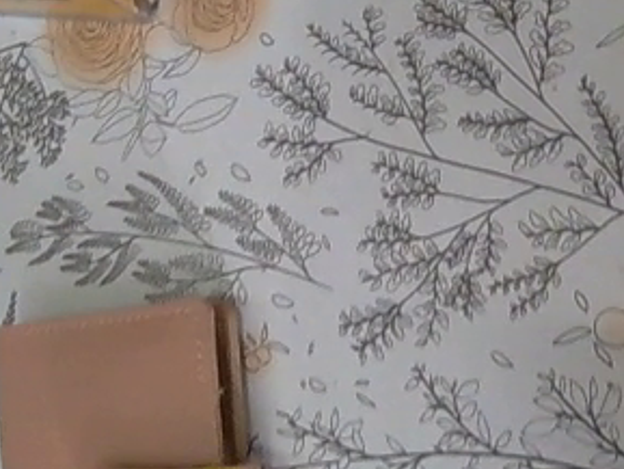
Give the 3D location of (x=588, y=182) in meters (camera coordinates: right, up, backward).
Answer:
(0.064, 0.012, -0.189)

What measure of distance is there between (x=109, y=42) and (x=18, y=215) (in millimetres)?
61

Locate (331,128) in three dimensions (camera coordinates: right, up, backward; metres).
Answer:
(0.005, 0.028, -0.221)

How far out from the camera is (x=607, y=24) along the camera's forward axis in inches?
7.35

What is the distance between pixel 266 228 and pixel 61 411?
0.07 metres

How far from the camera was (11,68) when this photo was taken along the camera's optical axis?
0.903 ft

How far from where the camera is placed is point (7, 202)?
27.5 centimetres

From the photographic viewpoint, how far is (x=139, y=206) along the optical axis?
0.25 metres

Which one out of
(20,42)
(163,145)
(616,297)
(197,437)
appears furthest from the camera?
(20,42)

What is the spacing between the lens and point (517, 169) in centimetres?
19.7

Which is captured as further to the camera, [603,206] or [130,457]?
[130,457]

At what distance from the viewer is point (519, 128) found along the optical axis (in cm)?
19.7

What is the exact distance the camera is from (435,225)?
20.7 cm

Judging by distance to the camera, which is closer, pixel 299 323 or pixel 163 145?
pixel 299 323

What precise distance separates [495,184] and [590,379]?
0.166 feet

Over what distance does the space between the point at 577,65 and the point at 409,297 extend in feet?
0.23

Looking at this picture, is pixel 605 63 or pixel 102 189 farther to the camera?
pixel 102 189

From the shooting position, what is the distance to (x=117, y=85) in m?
0.26

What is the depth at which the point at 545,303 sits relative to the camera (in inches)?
7.64

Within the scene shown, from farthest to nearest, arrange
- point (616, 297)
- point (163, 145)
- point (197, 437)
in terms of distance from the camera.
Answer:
point (163, 145) → point (197, 437) → point (616, 297)

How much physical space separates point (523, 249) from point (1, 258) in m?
0.17

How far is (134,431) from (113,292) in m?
0.04

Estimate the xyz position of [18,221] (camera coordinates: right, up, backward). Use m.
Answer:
(-0.089, 0.004, -0.273)
